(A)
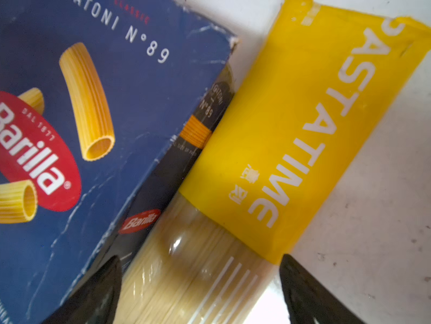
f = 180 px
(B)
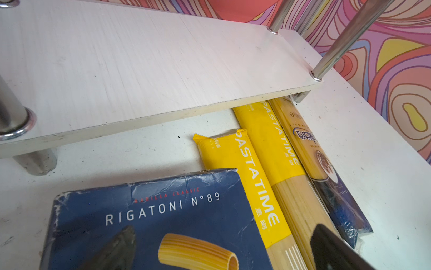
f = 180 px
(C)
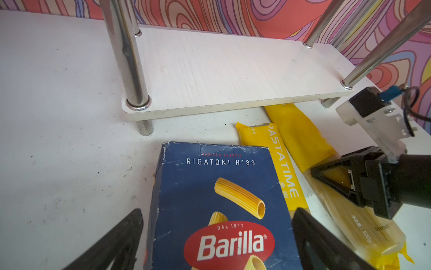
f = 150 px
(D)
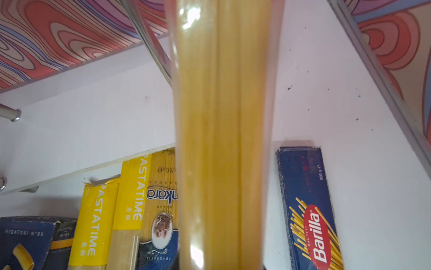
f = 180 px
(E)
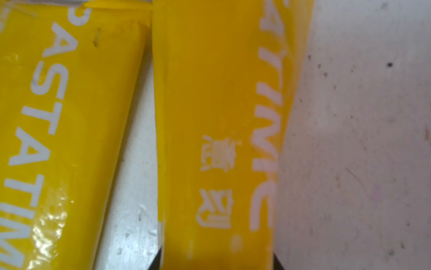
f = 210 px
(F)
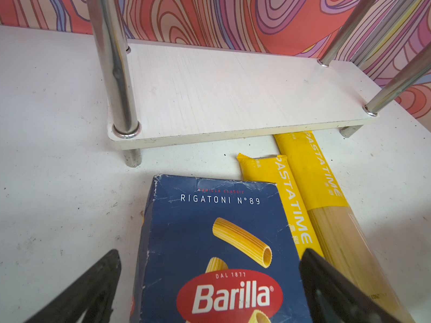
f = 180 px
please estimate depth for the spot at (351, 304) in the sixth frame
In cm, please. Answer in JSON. {"value_cm": 6.4}
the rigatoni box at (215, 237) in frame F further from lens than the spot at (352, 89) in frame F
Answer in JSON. {"value": false}
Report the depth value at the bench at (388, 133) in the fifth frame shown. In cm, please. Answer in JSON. {"value_cm": 10.1}
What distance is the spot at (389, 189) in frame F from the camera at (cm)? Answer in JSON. {"value_cm": 36.7}
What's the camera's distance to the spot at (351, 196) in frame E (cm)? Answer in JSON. {"value_cm": 10.2}
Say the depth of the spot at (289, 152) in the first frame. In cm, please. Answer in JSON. {"value_cm": 10.6}
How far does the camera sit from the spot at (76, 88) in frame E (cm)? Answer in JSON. {"value_cm": 8.6}
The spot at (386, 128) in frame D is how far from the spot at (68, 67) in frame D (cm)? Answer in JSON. {"value_cm": 85.9}
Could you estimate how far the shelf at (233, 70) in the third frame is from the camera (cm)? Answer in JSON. {"value_cm": 29.0}
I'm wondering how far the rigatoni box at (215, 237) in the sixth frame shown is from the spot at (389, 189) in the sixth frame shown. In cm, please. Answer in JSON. {"value_cm": 39.5}
